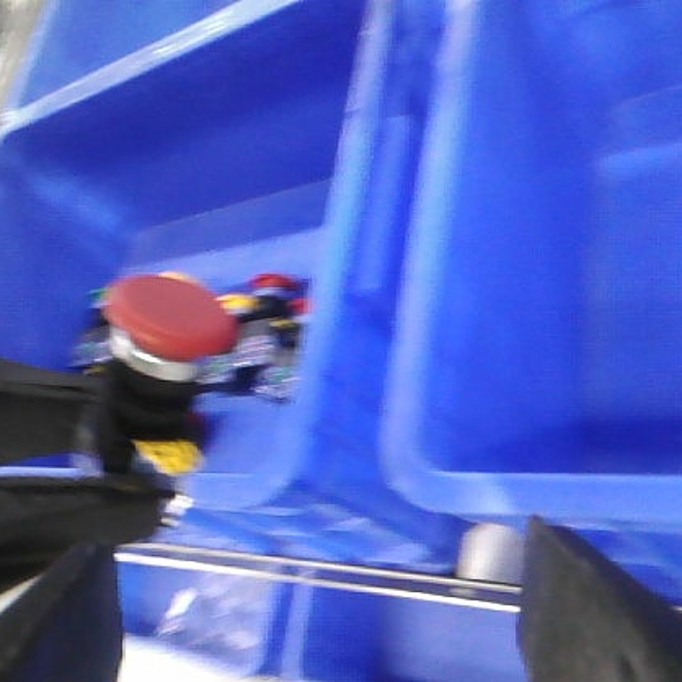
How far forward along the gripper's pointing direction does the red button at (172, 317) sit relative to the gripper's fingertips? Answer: Around 4.7 inches to go.
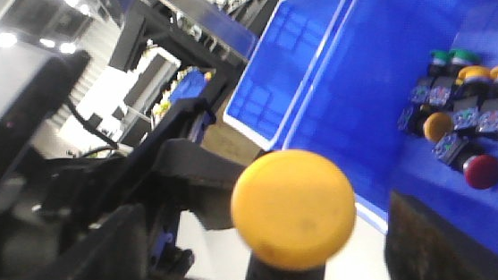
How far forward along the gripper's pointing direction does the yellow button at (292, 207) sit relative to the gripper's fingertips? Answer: Around 0.6 inches to go.
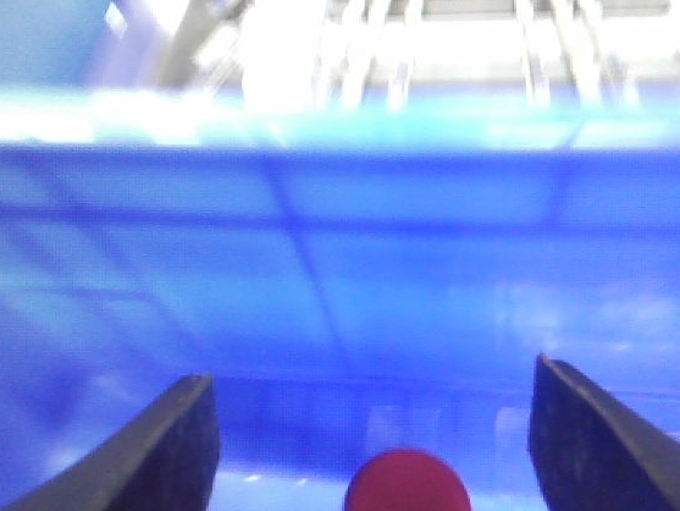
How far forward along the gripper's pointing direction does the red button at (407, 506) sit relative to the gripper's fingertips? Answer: Around 1.9 inches to go.
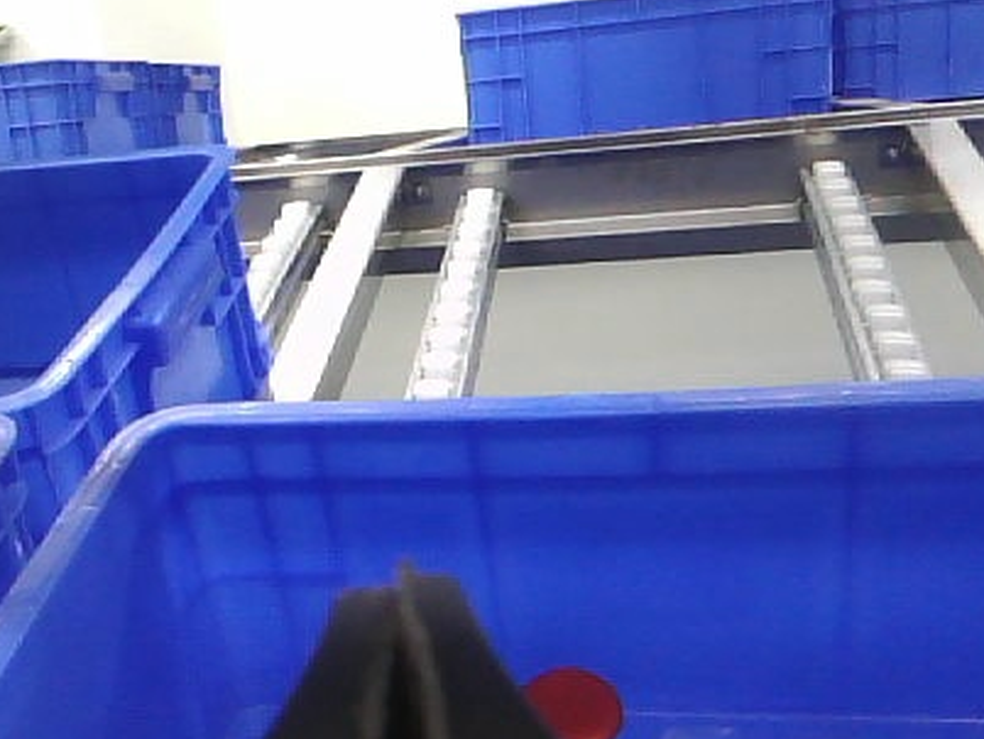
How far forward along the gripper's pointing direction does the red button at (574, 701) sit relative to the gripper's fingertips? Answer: Around 10.7 inches to go.
